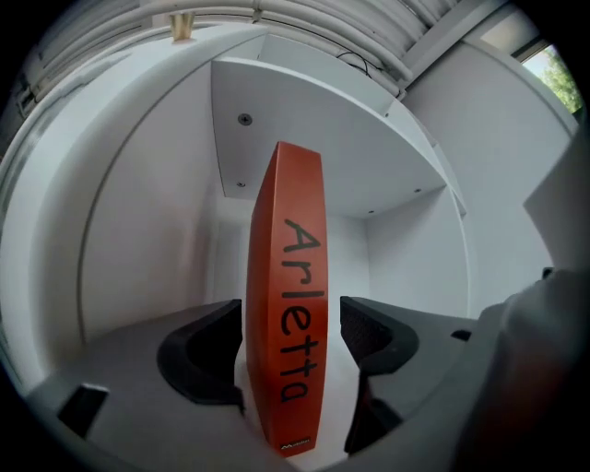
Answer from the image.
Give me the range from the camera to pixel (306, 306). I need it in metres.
0.068

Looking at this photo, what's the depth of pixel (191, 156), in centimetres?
8.4

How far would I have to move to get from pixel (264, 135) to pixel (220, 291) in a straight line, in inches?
10.1

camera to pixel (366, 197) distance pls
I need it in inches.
10.3

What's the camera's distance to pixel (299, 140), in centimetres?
14.1

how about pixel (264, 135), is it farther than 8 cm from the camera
yes

